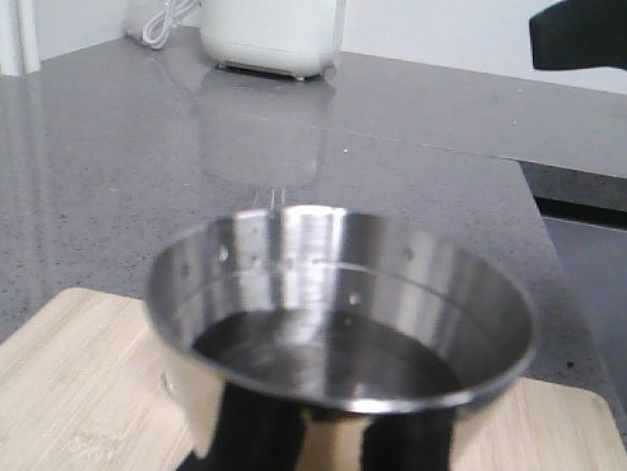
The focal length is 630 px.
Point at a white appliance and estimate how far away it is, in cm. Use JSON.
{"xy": [284, 37], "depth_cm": 90.2}
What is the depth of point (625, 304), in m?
0.788
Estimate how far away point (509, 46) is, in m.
1.187
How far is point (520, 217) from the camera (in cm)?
56.2
